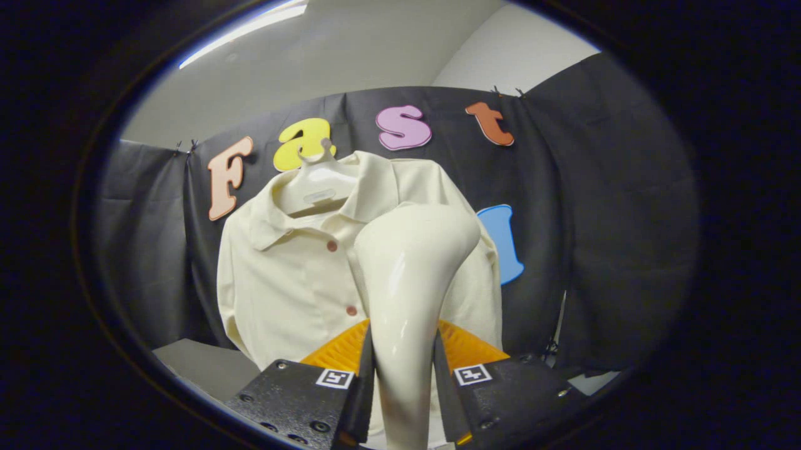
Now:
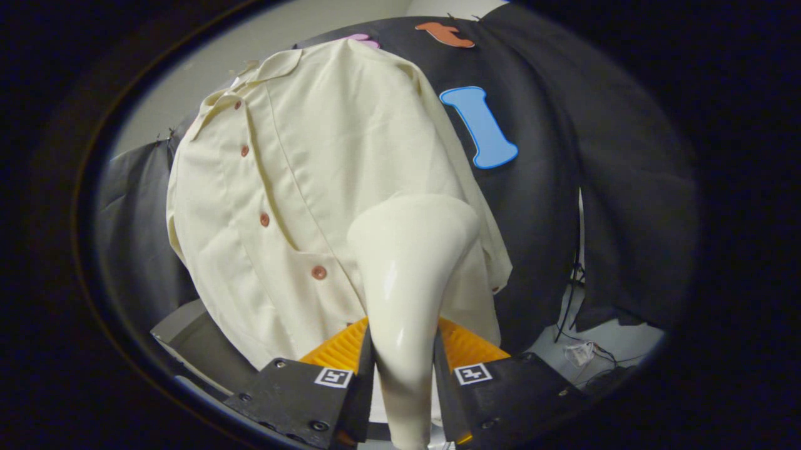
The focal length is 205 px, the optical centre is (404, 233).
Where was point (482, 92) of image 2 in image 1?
[509, 211]
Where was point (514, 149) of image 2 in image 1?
[521, 267]
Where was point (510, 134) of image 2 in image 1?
[522, 252]
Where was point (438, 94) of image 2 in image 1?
[475, 210]
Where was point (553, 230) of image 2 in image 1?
[538, 326]
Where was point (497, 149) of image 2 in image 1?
[510, 267]
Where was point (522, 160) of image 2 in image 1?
[526, 276]
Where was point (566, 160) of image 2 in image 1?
[561, 270]
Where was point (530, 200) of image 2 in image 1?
[525, 307]
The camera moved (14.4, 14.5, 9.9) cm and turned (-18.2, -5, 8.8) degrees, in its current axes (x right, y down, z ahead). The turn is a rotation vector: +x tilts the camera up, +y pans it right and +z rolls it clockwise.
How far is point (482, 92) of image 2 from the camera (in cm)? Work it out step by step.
In image 1: (509, 211)
Lens distortion: too large to triangulate
Depth by eye ≈ 42.6 cm
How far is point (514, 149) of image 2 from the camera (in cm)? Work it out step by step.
In image 1: (521, 267)
Lens distortion: too large to triangulate
Depth by eye ≈ 47.4 cm
